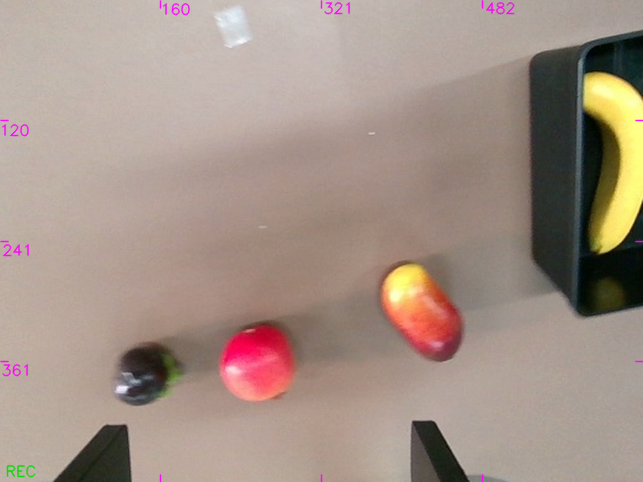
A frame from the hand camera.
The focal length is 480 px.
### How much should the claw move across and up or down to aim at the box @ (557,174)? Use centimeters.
24 right, then 11 up

